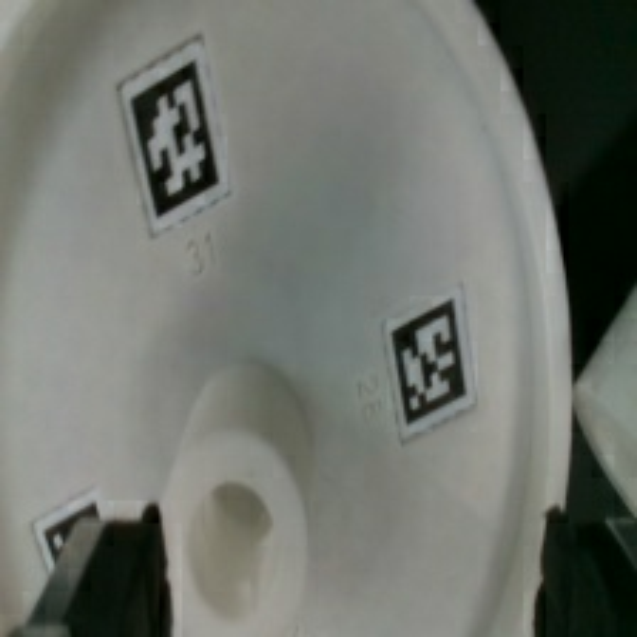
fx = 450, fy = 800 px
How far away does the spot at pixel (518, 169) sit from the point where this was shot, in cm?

12.2

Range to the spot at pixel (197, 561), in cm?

13.2

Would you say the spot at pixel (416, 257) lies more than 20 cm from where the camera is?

no

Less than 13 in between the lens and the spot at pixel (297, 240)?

yes

